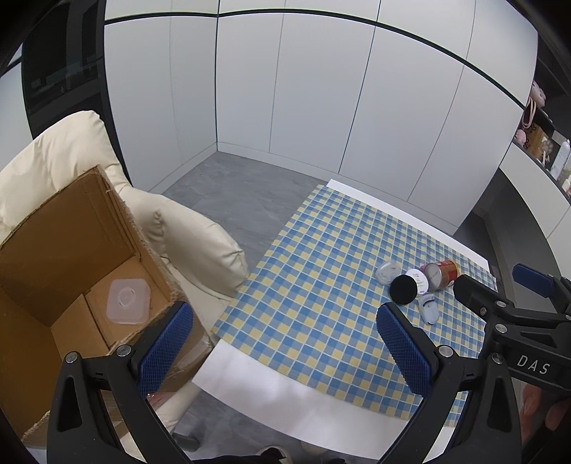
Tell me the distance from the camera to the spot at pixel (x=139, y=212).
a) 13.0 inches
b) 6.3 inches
a
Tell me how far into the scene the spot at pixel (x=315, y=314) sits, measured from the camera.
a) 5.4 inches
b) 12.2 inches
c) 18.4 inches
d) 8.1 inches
b
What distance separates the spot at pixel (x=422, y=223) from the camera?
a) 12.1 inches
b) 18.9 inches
b
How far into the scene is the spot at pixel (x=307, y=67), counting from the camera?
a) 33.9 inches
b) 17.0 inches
a
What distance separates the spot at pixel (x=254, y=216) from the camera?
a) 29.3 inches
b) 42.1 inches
b
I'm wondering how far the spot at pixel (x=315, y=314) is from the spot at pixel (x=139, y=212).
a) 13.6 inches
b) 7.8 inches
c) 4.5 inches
a
